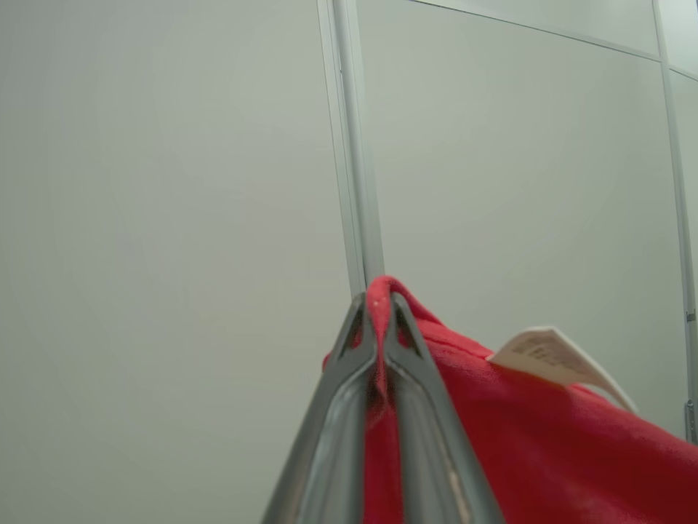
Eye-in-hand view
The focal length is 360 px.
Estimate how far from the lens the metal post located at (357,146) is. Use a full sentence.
The depth of the metal post located at (357,146) is 0.631 m.

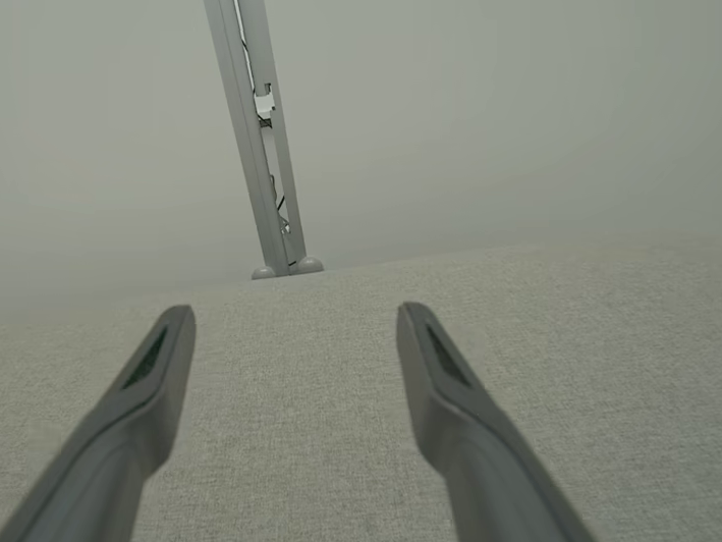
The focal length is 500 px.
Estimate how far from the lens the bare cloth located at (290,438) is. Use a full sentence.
The depth of the bare cloth located at (290,438) is 0.277 m.

